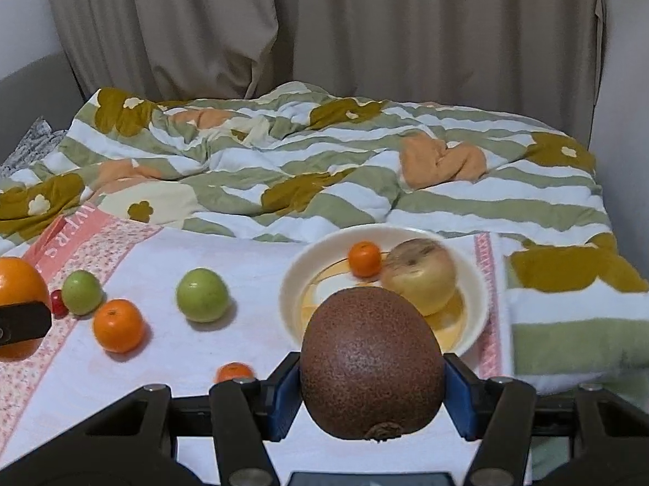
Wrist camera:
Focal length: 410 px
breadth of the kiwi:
0.045 m
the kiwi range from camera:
0.117 m
